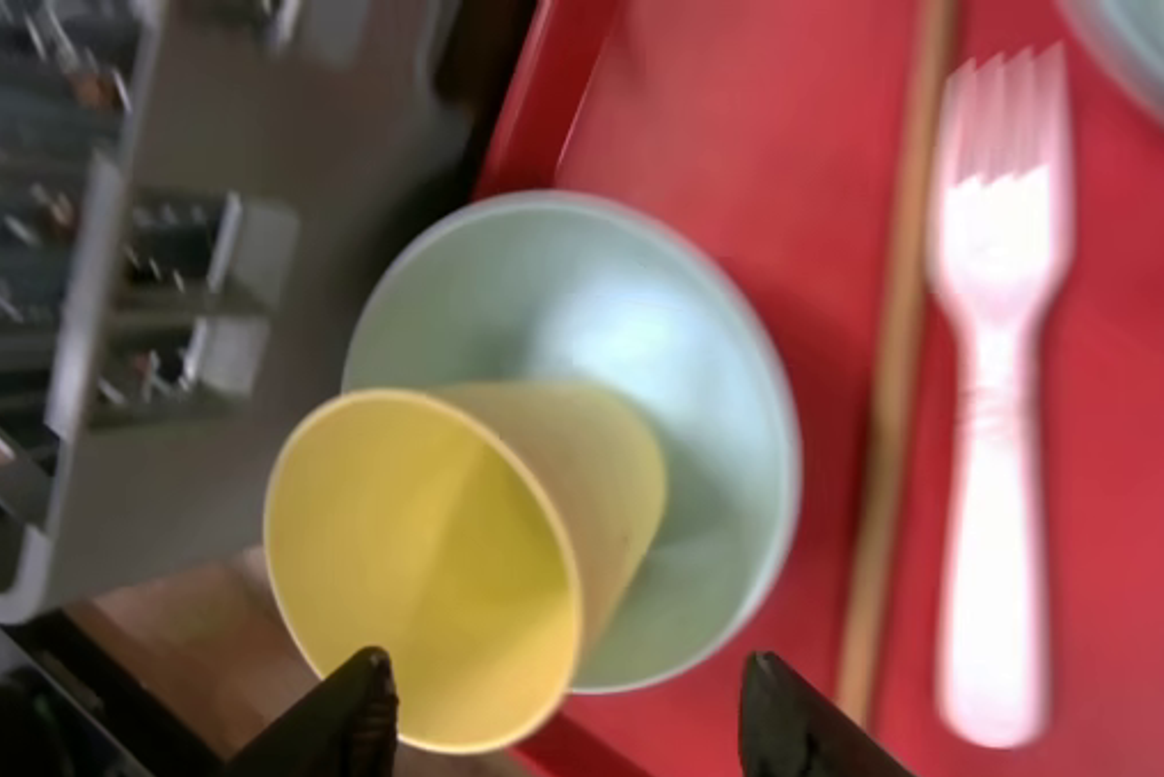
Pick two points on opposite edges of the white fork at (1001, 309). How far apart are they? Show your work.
Actual size ≈ 16.2 cm
Endpoints: (1001, 56), (1001, 748)
Apparent size = 748 - 56 = 692 px
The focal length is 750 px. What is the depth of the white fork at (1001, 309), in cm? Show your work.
Depth = focal length × actual size / apparent size = 750 × 16.2 / 692 = 17.6 cm
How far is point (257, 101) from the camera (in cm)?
16.4
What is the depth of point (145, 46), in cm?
14.1
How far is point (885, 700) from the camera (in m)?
0.197
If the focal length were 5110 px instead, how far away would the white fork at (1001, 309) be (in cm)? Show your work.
Depth = focal length × actual size / apparent size = 5110 × 16.2 / 692 = 119.6 cm
